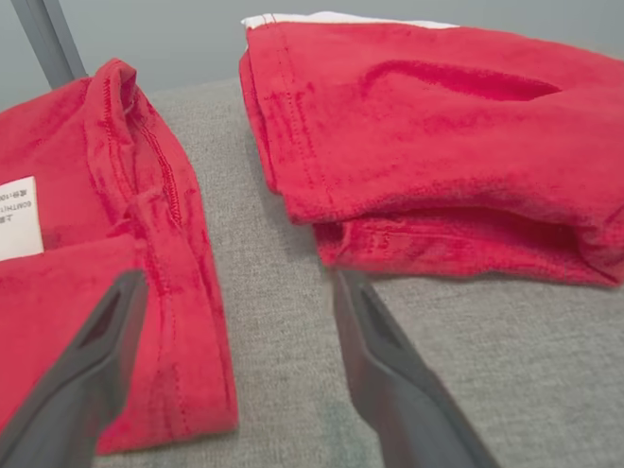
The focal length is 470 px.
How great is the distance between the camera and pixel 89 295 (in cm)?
14.7

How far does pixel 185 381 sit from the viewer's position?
0.124m

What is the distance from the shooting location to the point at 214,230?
0.193 meters

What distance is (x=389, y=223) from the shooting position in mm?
168

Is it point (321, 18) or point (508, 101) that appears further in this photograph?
point (321, 18)

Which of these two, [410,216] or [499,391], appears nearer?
[499,391]

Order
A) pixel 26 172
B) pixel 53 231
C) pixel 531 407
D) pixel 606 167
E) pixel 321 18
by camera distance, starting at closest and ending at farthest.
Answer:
pixel 531 407 → pixel 606 167 → pixel 53 231 → pixel 26 172 → pixel 321 18

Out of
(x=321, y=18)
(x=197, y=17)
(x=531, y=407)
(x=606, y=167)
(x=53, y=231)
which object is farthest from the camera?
(x=197, y=17)

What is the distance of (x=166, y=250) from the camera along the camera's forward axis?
0.508 feet

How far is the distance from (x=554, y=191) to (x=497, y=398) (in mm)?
66

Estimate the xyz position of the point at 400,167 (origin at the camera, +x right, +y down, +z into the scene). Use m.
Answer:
(0.029, -0.023, 0.169)

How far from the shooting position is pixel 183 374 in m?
0.125

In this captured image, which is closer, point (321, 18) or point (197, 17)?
point (321, 18)

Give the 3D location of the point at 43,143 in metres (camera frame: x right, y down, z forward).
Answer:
(-0.141, -0.048, 0.227)

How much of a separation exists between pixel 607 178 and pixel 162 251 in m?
0.145

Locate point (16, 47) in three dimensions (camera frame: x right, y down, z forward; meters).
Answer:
(-0.379, -0.243, 0.548)

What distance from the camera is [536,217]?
0.532ft

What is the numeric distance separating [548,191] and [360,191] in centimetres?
5.7

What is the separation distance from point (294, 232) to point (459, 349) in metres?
0.074

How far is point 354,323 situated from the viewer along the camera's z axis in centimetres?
9.1

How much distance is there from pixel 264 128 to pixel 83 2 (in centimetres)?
47.1

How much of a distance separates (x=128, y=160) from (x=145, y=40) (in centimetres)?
42.7

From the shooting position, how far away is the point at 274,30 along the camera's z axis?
229 millimetres
